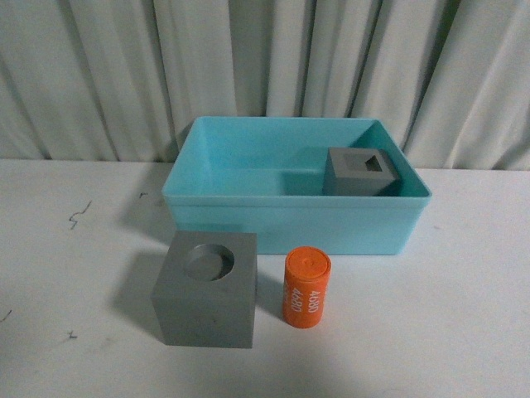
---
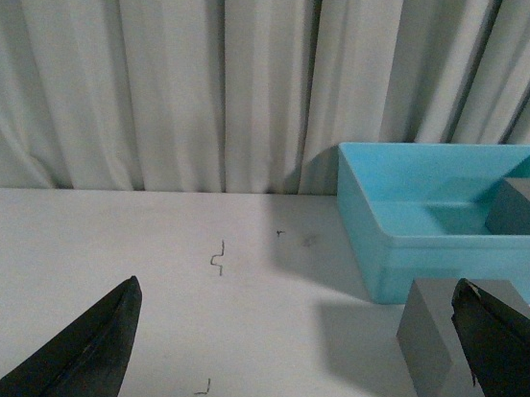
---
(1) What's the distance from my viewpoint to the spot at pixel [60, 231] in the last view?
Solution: 54.1 centimetres
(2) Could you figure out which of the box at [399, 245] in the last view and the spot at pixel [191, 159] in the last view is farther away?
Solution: the spot at pixel [191, 159] in the last view
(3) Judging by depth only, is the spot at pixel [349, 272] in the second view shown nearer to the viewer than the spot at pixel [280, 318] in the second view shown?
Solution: no
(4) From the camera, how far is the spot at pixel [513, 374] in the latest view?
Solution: 8.0 centimetres
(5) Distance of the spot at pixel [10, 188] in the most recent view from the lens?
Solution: 64.0 centimetres
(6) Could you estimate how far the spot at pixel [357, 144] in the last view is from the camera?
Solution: 57.0 centimetres
